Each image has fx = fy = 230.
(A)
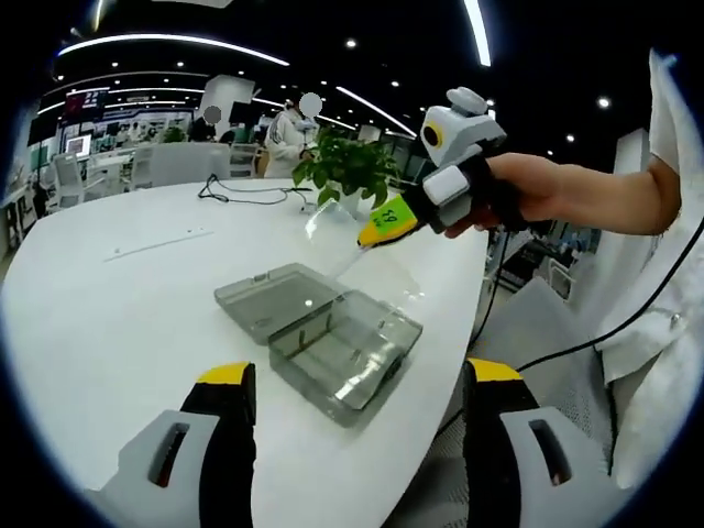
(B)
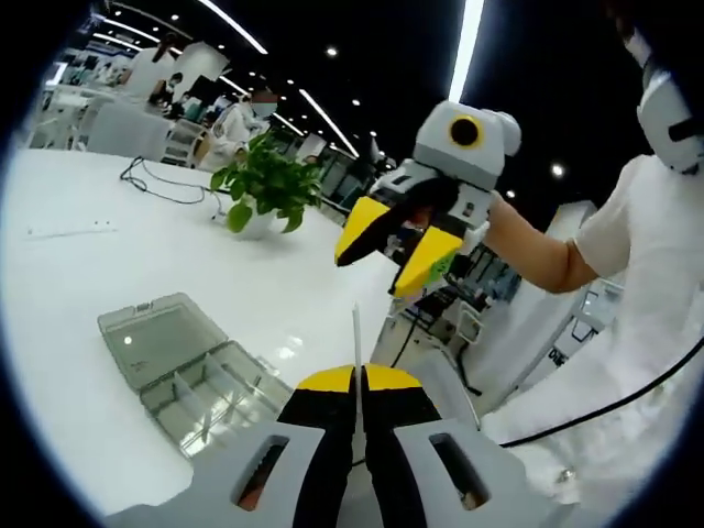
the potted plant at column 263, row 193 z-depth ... 23.3 inches
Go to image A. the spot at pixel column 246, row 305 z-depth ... 10.5 inches
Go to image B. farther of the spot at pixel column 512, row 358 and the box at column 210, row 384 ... the spot at pixel column 512, row 358
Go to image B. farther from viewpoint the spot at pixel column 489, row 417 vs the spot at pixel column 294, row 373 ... the spot at pixel column 294, row 373
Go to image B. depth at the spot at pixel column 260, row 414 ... 9.0 inches
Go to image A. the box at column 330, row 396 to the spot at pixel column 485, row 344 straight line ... 10.5 inches
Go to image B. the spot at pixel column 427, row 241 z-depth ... 4.6 inches
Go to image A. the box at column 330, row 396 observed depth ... 6.8 inches
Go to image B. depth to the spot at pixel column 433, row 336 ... 110.5 inches
